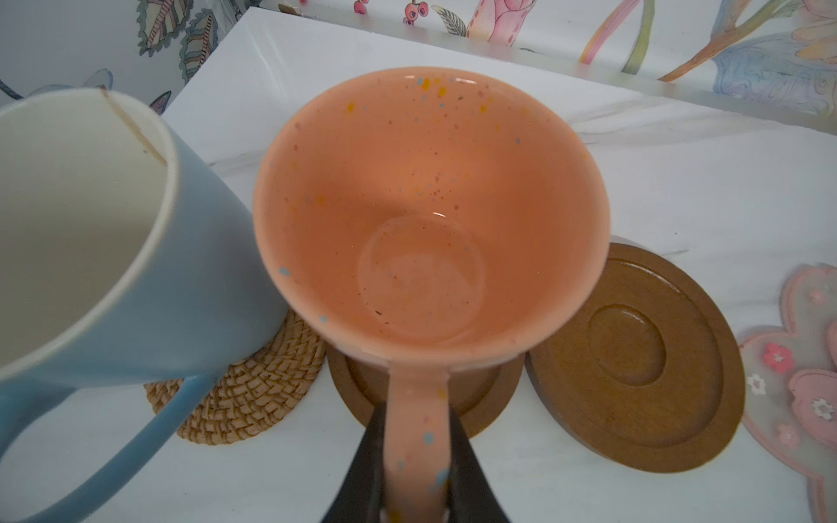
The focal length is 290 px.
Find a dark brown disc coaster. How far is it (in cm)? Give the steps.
Location: (637, 373)
Edges: (590, 448), (706, 294)
Apparent span = sqrt((706 - 590)**2 + (448 - 294)**2) = 193 px
Actual span ~ 10.4 cm
Depth = focal length * actual span / apparent span = 290 * 10.4 / 193 = 15.6 cm
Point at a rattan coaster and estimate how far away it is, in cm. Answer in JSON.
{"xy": [263, 385], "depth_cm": 15.8}
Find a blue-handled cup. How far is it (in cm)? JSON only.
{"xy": [141, 295], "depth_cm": 7.3}
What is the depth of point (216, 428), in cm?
15.2
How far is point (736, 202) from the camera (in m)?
0.196
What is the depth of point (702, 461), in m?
0.138
